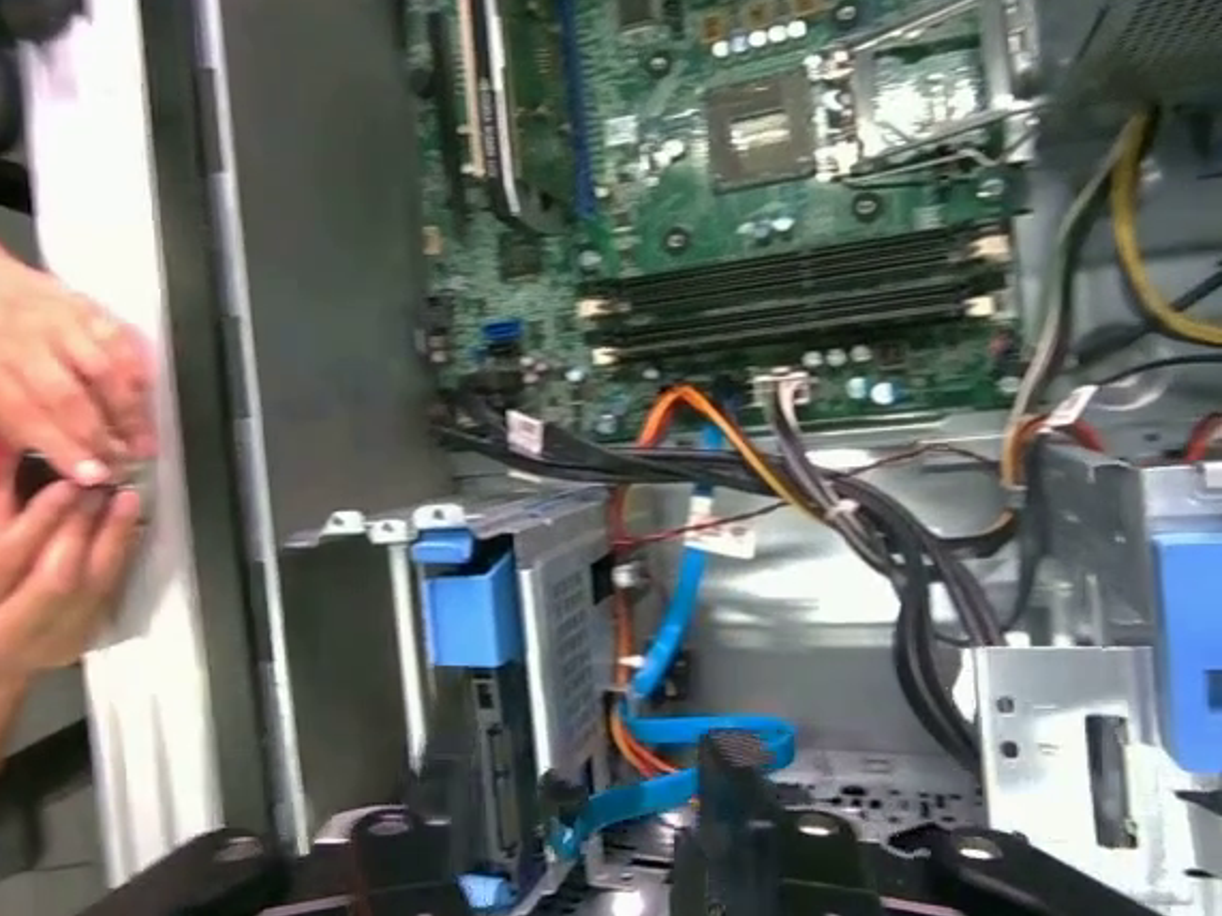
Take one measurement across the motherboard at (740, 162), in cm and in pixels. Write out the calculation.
Physical size ~ 24.8 cm
Edges: (424, 182), (1014, 146)
Size in the image = sqrt((1014 - 424)**2 + (182 - 146)**2) = 591 px
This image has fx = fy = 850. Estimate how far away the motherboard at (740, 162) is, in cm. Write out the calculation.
Depth = focal length * physical size / size in the image = 850 * 24.8 / 591 = 35.7 cm
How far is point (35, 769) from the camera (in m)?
0.775
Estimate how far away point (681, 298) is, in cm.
35.2
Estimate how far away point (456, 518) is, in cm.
24.6
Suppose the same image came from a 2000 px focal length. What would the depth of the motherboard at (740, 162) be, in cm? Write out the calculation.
Depth = focal length * physical size / size in the image = 2000 * 24.8 / 591 = 83.9 cm
